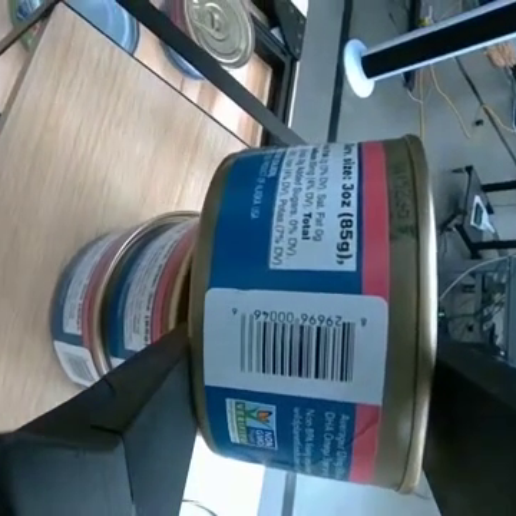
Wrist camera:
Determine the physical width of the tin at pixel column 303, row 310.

It's about 4.3 cm across.

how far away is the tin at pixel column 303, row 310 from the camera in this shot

I'd say 8.0 cm.

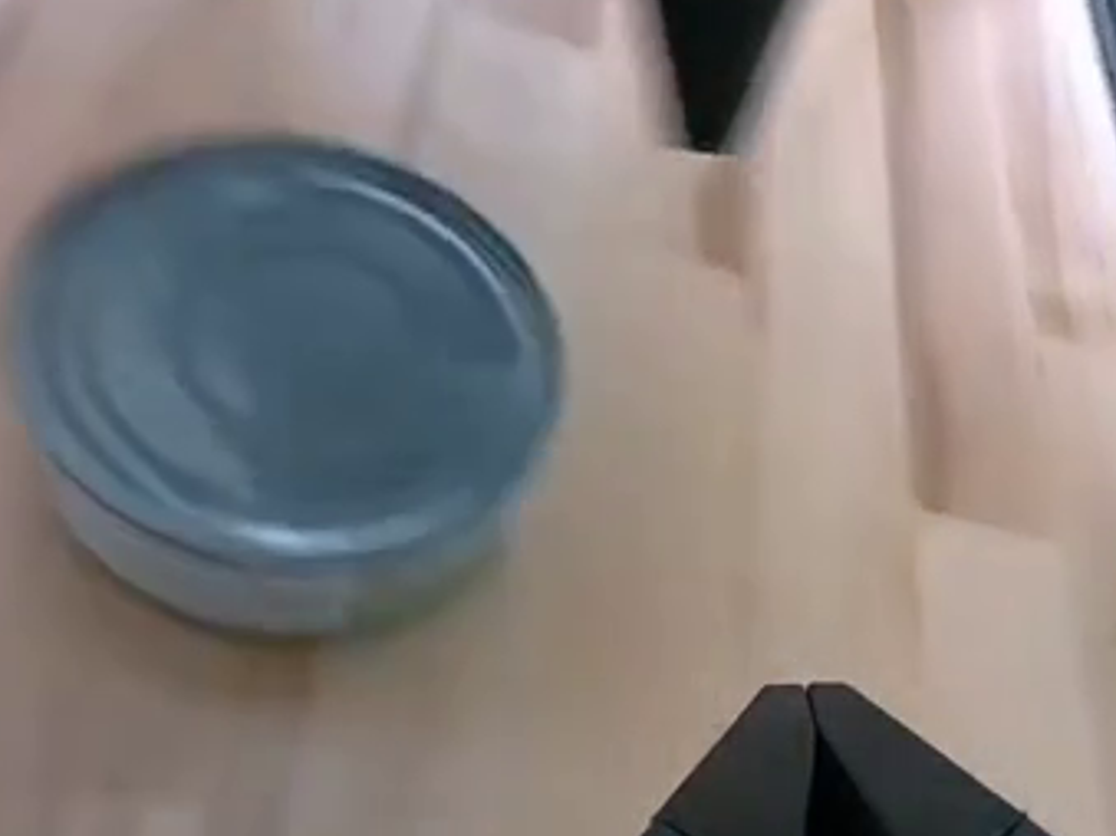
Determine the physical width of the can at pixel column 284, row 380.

It's about 8.2 cm across.

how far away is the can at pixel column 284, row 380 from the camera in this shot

I'd say 17.0 cm.

